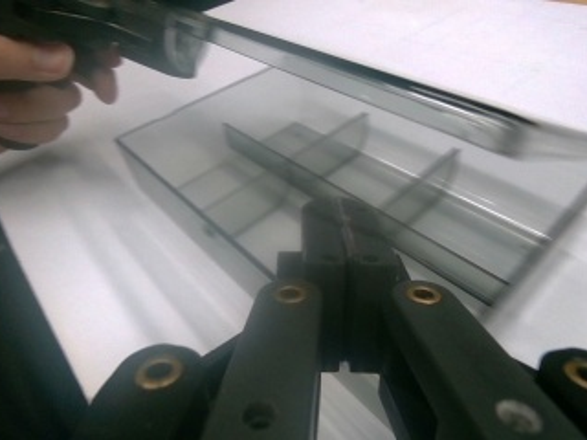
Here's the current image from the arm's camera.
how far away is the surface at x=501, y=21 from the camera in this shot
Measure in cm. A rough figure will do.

Roughly 37 centimetres from the viewpoint.

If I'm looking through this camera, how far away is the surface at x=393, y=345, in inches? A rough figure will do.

The depth is 3 inches.

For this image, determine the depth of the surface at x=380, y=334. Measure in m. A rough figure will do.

The surface at x=380, y=334 sits about 0.08 metres away.

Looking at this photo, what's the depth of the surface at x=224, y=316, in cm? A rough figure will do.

It's 17 centimetres away.

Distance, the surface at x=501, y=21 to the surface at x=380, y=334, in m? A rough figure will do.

~0.40 metres

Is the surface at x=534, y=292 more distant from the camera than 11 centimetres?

yes

